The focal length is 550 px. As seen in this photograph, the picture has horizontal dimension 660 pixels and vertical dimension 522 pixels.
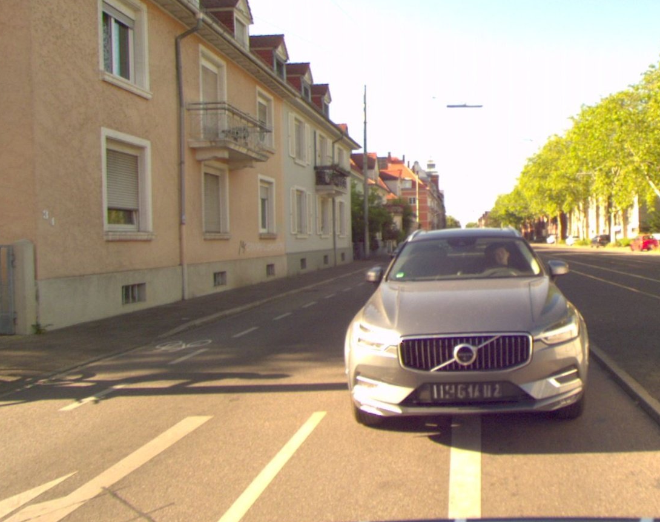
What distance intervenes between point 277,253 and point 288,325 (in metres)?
10.5

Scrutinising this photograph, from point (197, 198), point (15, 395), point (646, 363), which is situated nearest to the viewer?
point (646, 363)

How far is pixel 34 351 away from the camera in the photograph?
1004cm

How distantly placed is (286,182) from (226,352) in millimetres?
14558

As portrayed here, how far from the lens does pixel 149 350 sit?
10050 millimetres

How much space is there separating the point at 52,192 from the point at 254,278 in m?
9.11

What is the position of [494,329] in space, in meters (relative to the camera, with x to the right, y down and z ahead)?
(1.22, 0.51, 3.90)

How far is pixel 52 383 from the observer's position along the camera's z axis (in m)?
8.14

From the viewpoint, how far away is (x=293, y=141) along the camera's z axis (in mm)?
24087

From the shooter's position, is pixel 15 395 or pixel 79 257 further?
pixel 79 257

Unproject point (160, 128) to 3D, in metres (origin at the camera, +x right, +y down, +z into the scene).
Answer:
(-3.78, -3.18, 14.39)

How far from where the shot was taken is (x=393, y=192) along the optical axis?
251 ft

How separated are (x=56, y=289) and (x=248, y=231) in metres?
8.77

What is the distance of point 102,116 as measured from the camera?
40.8 ft

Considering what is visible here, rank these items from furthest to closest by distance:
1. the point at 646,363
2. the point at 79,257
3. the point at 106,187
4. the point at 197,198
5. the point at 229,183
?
the point at 229,183 → the point at 197,198 → the point at 106,187 → the point at 79,257 → the point at 646,363

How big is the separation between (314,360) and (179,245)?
26.4 ft

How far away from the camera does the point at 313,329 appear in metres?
11.1

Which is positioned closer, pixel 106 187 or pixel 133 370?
pixel 133 370

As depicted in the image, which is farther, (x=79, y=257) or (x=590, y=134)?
(x=590, y=134)

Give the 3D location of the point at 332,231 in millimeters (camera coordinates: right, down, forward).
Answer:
(468, -1620, 30347)

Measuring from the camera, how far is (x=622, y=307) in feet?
33.4

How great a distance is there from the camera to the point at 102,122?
12455 millimetres

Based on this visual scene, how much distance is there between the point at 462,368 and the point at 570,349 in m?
0.84
